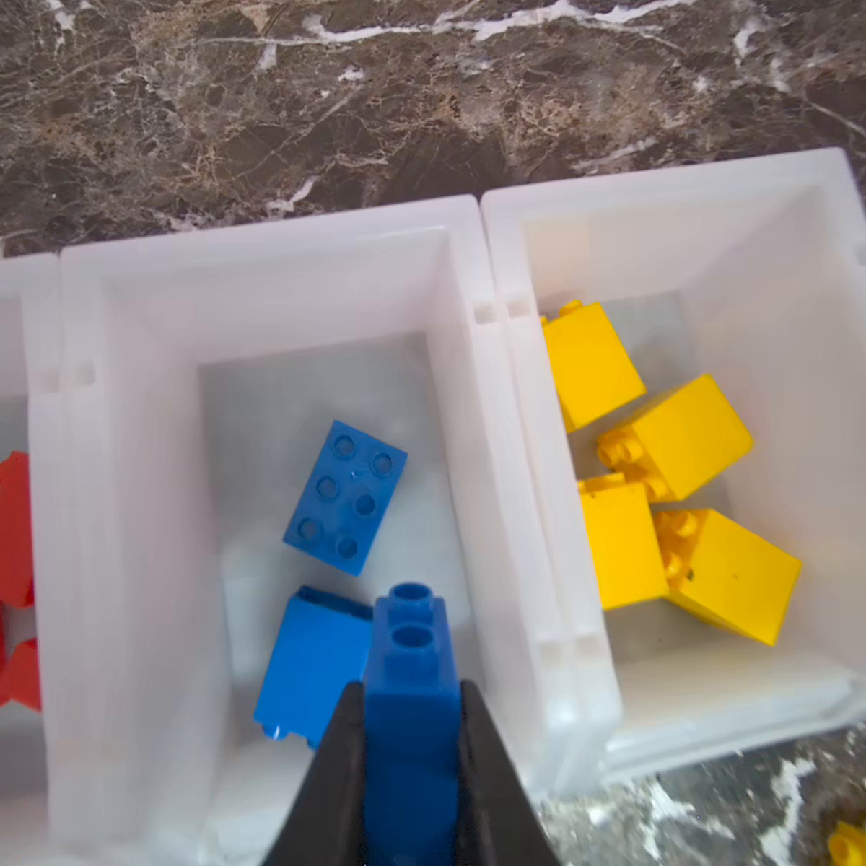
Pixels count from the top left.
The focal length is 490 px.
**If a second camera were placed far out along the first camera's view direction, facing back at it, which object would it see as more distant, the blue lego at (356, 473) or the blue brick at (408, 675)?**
the blue brick

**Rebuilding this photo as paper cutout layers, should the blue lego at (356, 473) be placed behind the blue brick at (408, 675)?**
yes

